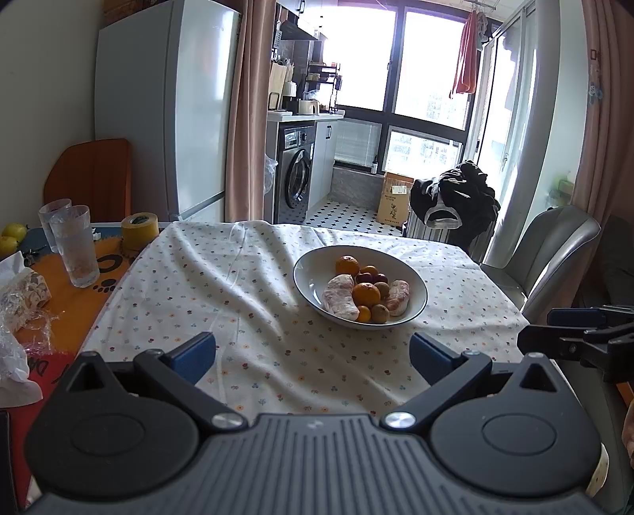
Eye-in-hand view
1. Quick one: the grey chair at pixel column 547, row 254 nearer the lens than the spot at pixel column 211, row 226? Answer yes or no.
No.
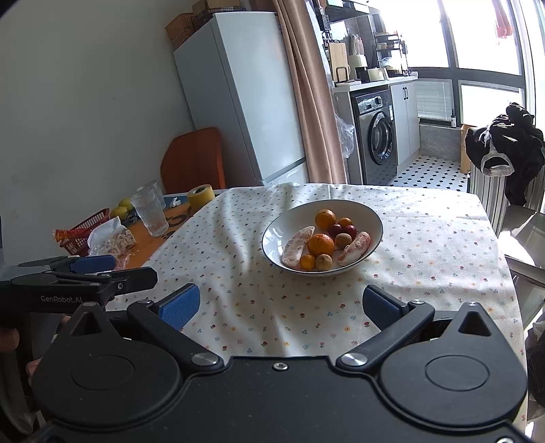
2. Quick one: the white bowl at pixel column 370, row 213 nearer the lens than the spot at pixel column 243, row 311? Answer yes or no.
No.
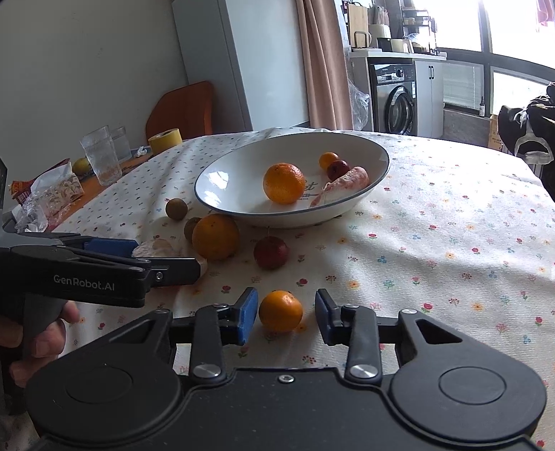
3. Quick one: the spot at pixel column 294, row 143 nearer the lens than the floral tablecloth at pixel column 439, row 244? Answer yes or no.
No.
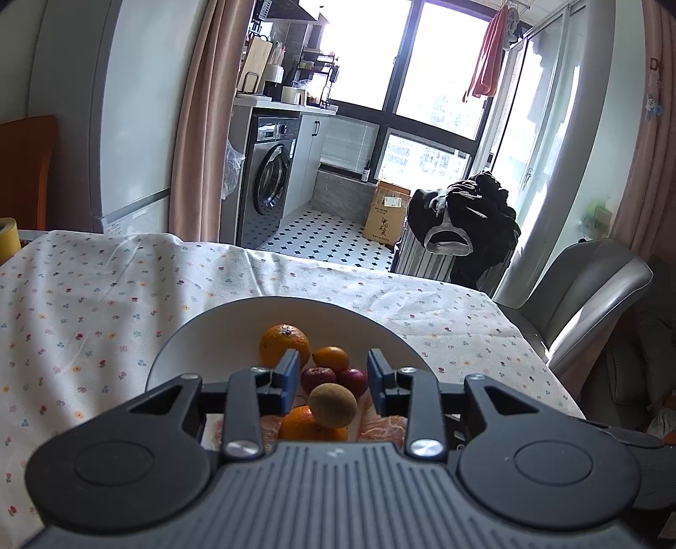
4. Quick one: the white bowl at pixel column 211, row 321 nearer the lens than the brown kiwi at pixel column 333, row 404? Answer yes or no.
No.
